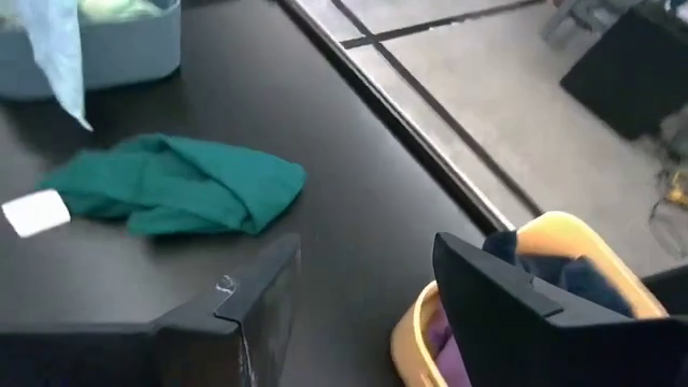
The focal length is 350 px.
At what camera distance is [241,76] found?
594 mm

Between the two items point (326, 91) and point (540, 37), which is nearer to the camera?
point (326, 91)

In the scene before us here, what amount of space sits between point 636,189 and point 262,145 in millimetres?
2384

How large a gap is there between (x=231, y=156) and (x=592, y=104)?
2.687 meters

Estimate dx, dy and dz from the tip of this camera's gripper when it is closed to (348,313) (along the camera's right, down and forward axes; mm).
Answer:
(-3, 128, 316)

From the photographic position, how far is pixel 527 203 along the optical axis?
1.768 metres

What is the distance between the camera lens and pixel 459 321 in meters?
0.088

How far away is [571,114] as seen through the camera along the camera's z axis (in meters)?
2.279

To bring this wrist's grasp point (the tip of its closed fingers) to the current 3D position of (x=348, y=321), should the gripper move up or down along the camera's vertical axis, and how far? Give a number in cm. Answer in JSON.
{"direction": "down", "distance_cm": 13.6}

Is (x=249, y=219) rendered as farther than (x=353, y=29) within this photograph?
No

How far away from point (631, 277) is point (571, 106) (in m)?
2.362

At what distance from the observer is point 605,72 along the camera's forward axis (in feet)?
7.234

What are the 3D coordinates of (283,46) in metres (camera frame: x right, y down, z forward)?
(-0.113, -0.277, 0.660)

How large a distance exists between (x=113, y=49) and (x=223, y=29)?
0.244 metres

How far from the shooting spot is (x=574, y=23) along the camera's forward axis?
288.7cm

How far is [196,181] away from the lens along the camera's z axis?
16.15 inches

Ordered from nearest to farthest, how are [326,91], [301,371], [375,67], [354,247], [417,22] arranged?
[301,371] → [354,247] → [326,91] → [375,67] → [417,22]

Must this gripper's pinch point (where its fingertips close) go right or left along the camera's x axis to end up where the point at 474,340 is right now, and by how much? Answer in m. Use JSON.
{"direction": "right", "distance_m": 0.020}

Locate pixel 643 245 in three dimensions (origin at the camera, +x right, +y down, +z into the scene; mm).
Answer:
(1571, 274, 1808)

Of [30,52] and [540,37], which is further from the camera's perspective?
[540,37]

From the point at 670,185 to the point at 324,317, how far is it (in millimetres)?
2667

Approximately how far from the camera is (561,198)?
6.064ft

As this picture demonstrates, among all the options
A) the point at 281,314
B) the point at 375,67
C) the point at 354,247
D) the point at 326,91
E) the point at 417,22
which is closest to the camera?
the point at 281,314

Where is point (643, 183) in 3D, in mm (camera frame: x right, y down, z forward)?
(1811, -59, 2084)

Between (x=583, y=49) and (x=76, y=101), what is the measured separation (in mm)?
3431

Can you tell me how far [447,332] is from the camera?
0.370 meters

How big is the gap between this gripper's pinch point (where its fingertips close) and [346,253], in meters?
0.364
